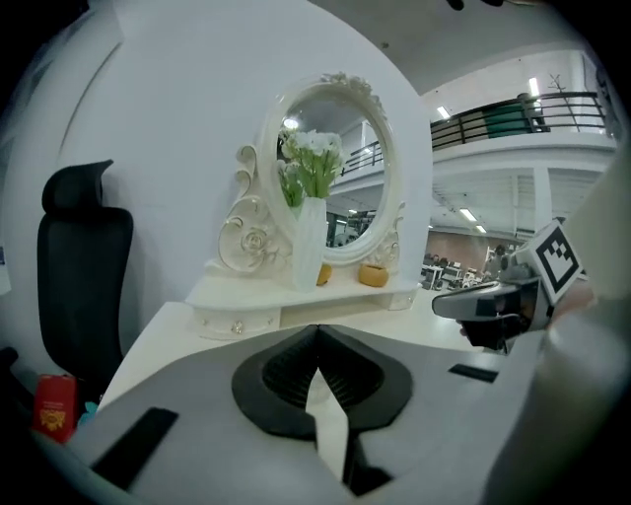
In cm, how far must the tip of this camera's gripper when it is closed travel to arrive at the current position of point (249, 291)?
23.5

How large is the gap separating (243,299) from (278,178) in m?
0.28

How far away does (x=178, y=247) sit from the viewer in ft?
1.08

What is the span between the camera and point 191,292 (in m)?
0.23

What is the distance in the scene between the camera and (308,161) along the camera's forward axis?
0.28 meters

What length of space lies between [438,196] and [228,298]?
4924 mm

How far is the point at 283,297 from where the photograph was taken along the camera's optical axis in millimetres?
295

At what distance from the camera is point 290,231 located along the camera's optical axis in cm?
37.1

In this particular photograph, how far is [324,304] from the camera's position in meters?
0.45

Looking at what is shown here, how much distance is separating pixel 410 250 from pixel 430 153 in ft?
2.21

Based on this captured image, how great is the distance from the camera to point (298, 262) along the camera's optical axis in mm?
319

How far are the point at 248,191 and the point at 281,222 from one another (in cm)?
10.8

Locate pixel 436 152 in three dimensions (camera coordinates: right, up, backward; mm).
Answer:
(2138, 1784, -1924)

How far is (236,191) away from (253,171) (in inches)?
2.81

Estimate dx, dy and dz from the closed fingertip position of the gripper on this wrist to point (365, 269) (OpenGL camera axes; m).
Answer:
(0.144, -0.002, -0.338)

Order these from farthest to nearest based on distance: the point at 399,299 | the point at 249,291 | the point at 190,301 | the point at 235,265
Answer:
the point at 399,299, the point at 235,265, the point at 249,291, the point at 190,301

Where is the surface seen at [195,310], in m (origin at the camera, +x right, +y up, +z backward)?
(-0.218, -0.105, -0.215)

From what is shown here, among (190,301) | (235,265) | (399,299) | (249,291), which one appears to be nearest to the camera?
(190,301)

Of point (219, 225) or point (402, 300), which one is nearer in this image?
point (219, 225)

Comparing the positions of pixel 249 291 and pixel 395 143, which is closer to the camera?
pixel 249 291

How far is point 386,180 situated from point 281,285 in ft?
1.89

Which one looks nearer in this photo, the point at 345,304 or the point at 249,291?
the point at 249,291

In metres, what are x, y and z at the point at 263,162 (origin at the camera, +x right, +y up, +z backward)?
(-0.125, 0.213, -0.310)

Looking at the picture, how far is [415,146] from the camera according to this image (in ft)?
2.01

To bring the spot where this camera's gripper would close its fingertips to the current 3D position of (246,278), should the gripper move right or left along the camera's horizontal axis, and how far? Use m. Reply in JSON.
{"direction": "left", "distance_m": 0.181}

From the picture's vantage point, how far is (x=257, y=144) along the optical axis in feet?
0.97

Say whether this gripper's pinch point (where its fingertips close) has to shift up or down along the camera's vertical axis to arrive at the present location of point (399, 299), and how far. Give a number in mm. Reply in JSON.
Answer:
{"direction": "down", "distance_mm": 114}
